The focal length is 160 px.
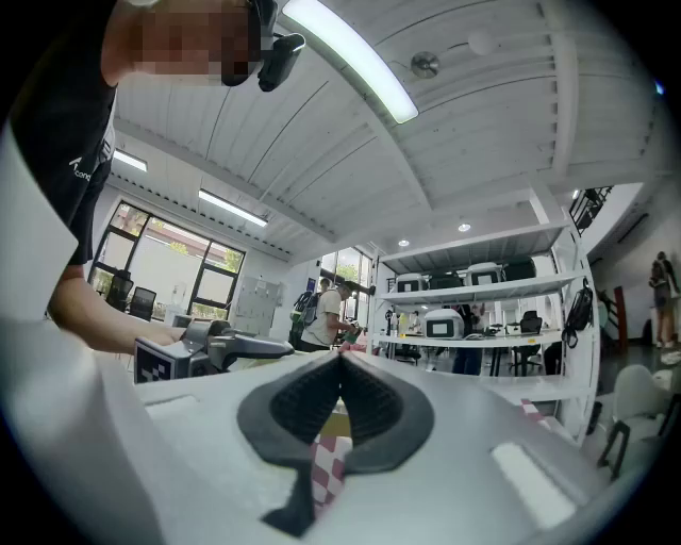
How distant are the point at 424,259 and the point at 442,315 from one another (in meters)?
0.737

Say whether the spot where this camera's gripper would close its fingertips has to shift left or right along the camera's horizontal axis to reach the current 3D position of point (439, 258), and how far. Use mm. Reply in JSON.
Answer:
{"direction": "right", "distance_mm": 1141}

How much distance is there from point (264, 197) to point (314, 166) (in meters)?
1.119

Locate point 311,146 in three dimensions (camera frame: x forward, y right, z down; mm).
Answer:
(1689, -368, -1543)

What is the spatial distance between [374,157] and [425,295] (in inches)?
67.96

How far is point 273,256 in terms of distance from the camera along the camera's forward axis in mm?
4736

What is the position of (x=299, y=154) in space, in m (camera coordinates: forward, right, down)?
(1.805, -0.541, -1.515)

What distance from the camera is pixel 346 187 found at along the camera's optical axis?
2.304 metres

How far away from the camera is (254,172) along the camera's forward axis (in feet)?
6.960

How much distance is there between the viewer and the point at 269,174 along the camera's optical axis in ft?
7.014

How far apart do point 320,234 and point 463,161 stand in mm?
2808

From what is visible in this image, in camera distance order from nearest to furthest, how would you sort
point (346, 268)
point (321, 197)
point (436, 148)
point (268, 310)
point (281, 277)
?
1. point (436, 148)
2. point (321, 197)
3. point (268, 310)
4. point (281, 277)
5. point (346, 268)

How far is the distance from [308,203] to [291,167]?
0.786 m

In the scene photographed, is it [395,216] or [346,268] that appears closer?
[395,216]

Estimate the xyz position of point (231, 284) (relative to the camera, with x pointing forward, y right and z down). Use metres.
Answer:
(4.040, -3.104, 0.402)

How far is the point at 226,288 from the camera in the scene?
154.76 inches

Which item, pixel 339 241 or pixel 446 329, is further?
pixel 339 241

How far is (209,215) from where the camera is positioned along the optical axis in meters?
3.304

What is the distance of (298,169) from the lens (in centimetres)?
204.7

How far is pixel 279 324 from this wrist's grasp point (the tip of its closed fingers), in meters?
5.233

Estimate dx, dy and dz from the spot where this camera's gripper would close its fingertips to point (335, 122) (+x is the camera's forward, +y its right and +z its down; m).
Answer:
(1.278, -0.050, -1.661)

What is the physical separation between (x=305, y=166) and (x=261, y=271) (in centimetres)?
347.1

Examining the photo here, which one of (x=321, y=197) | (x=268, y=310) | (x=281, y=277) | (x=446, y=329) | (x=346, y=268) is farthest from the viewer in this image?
(x=346, y=268)

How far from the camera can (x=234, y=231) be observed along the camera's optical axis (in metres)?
3.885

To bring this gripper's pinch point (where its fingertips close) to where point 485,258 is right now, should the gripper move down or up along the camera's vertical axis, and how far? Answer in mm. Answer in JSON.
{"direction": "up", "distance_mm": 196}

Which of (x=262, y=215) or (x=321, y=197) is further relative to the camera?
(x=262, y=215)

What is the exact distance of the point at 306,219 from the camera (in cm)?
314.9
